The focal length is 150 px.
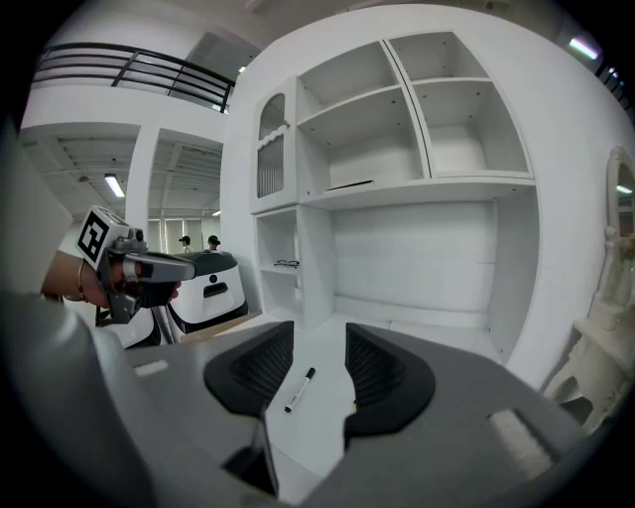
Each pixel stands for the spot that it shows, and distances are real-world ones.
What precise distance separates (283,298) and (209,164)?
9.075ft

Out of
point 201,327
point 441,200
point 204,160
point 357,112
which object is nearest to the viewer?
point 357,112

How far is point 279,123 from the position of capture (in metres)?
0.533

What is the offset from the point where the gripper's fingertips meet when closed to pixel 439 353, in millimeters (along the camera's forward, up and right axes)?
(-54, 3, 64)

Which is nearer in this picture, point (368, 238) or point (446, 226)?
point (446, 226)

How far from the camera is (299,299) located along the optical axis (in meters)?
0.874

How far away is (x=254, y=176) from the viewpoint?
24.61 inches

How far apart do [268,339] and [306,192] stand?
53.7 cm

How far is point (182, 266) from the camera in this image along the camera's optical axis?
0.693 meters

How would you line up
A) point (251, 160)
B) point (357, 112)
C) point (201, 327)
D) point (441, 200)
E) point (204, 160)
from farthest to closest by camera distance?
point (204, 160), point (201, 327), point (251, 160), point (441, 200), point (357, 112)

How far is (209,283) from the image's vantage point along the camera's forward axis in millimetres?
805

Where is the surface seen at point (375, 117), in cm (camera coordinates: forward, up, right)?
(43.0, 48.9, 20.2)

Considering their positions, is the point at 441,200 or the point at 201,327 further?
the point at 201,327

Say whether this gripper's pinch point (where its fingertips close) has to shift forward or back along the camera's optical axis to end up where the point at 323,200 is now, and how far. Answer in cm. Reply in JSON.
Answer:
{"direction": "forward", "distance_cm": 38.1}

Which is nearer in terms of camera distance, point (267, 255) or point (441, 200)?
point (441, 200)

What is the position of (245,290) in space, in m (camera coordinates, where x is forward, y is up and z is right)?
(1.299, -0.384, -0.709)

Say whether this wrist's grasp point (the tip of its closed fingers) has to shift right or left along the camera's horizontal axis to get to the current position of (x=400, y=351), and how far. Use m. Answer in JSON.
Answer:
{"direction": "right", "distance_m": 0.047}

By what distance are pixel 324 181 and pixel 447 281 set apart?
67.2 centimetres

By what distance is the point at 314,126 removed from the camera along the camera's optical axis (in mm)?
491

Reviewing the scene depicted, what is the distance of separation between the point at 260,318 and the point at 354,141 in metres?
0.955

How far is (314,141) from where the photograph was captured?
0.575 m

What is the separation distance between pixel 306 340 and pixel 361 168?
754 mm

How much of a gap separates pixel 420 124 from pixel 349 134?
346mm

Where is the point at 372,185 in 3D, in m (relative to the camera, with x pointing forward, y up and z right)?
(0.372, 0.173, 0.138)

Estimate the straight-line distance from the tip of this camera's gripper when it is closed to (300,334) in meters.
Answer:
0.533

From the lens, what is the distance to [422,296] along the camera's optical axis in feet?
1.746

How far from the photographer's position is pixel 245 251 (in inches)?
48.23
